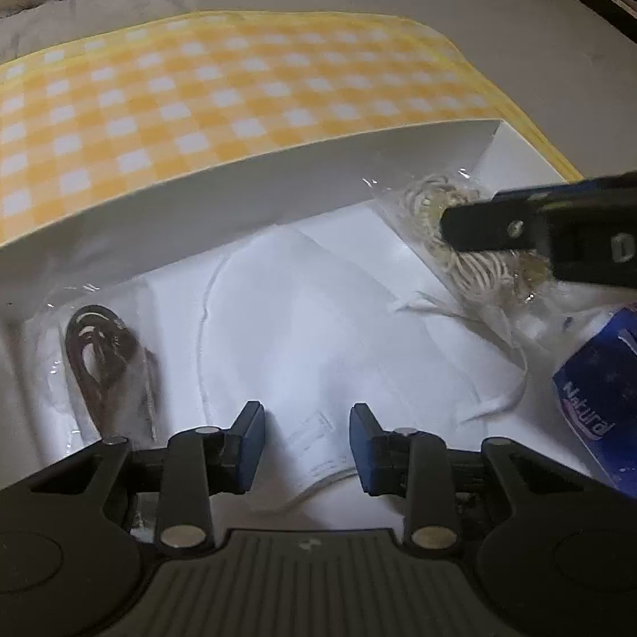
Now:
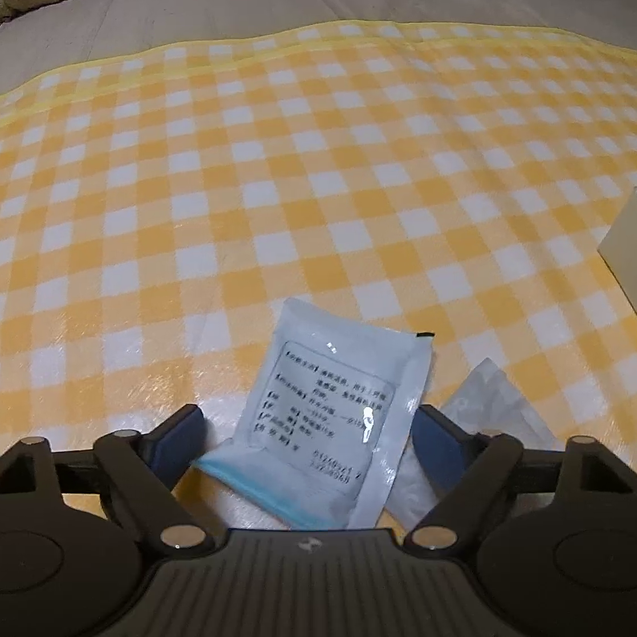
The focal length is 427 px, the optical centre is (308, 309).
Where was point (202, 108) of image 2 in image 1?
out of view
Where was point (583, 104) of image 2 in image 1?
[140, 109]
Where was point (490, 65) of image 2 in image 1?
[47, 95]
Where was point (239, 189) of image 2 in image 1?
out of view
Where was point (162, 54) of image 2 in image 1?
out of view
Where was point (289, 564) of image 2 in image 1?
on the gripper
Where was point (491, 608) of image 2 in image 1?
on the gripper
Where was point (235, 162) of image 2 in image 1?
out of view
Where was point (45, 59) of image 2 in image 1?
out of view
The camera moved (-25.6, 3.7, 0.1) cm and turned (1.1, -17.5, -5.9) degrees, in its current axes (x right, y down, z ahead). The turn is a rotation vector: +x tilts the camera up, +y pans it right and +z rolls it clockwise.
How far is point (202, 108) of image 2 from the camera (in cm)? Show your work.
In image 1: out of view, so can't triangulate
Depth by eye ≈ 26.6 cm
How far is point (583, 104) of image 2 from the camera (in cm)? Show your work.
In image 1: (140, 109)
Lens distortion: too large to triangulate
Depth by eye ≈ 27.8 cm
